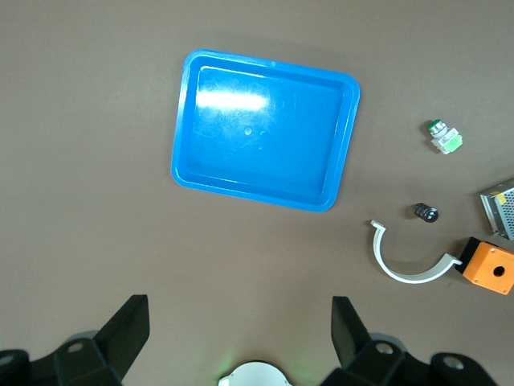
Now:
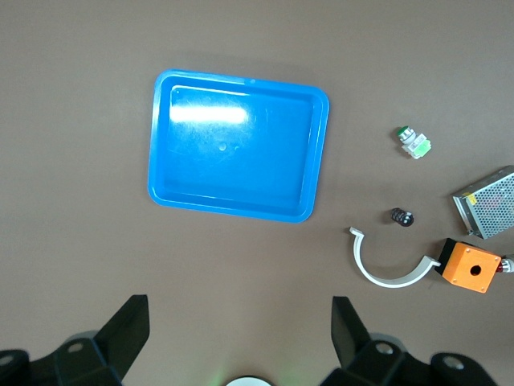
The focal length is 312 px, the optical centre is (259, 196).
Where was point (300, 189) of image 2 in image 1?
[324, 178]
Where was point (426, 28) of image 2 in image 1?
[468, 17]
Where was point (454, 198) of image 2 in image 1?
[482, 196]
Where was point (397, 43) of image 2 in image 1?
[435, 31]
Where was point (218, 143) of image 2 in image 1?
[244, 127]
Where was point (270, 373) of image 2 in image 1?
[280, 359]
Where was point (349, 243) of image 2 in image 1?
[370, 236]
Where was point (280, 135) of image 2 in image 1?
[307, 122]
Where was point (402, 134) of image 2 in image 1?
[433, 128]
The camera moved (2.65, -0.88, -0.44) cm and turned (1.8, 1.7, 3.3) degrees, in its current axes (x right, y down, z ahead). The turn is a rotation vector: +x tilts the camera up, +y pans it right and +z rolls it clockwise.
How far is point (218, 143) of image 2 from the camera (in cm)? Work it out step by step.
In image 1: (244, 127)
Lens distortion: small
Corrected for the turn = (244, 127) rotated by (-1.8, -1.7, -3.3) degrees = (231, 138)
Disparity in x = 231 - 218 = 13 px
Pixels from centre = 231 - 259 = -28 px
Depth = (focal length × move right - pixels from centre × move ahead) / disparity = (312 × 2.65 - (-28) × (-0.44)) / 13 = (826.8 - 12.32) / 13 = 814.48 / 13 = 62.7 cm
